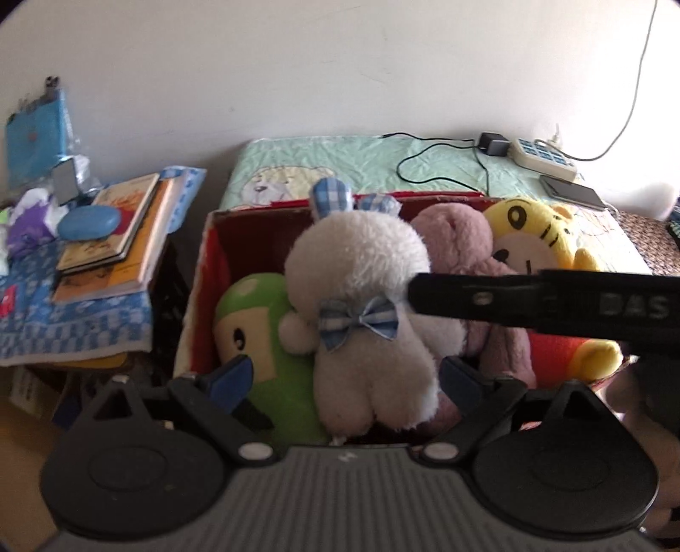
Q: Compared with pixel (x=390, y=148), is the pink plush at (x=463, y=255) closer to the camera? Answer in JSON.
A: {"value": true}
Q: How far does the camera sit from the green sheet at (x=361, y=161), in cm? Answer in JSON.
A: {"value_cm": 54.1}
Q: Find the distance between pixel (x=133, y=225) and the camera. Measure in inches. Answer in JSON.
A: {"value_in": 15.5}
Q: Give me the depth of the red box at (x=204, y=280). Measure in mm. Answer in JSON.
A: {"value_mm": 196}
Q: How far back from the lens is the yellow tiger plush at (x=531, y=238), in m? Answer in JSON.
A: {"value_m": 0.204}
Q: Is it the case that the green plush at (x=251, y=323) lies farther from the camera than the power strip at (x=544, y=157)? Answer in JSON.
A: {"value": false}
